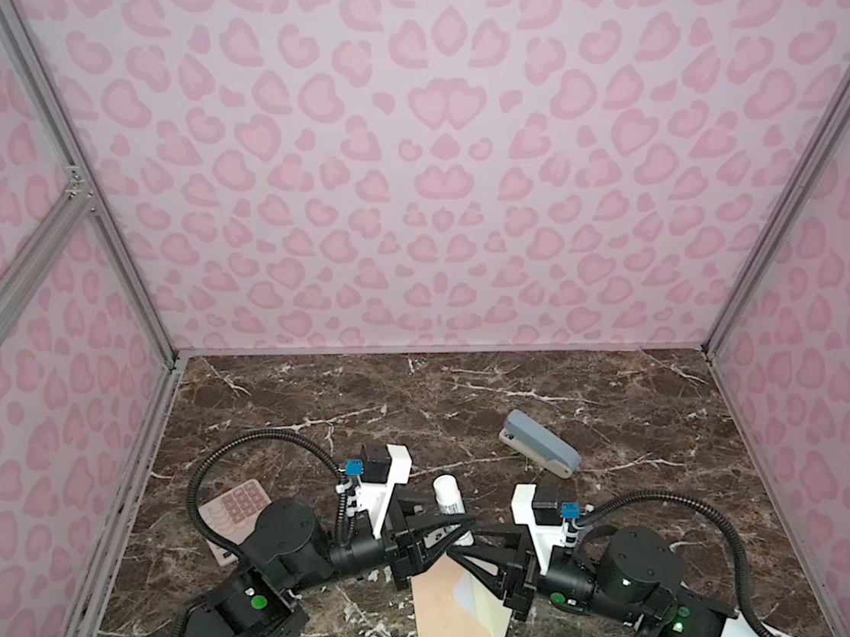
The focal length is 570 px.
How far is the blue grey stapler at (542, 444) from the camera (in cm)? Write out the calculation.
Opposite edges: (505, 422), (578, 467)
Actual span ~ 15.0 cm
Span in the image = sqrt((578 - 505)**2 + (467 - 422)**2) = 86 px
Distance from the camera = focal length * actual span / span in the image = 570 * 15.0 / 86 = 99.4 cm
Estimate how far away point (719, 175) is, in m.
0.975
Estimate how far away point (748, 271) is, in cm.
109.4
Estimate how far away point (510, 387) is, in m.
1.170
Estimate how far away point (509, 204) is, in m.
1.019
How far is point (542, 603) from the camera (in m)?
0.885
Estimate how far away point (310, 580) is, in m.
0.583
